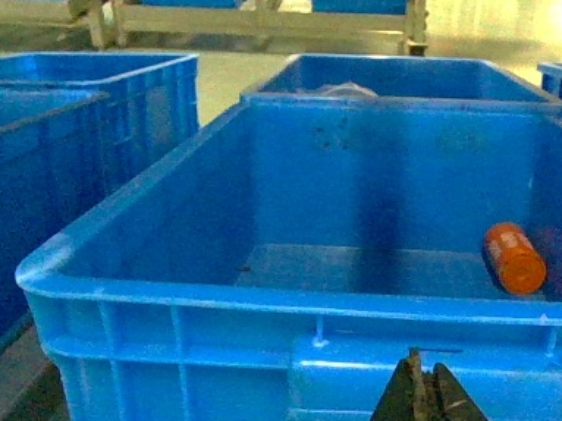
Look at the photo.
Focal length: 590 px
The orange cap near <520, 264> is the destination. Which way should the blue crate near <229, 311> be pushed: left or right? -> Right
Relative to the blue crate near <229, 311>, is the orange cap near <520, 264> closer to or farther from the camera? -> Farther
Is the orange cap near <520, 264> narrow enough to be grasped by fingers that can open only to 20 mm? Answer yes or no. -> No
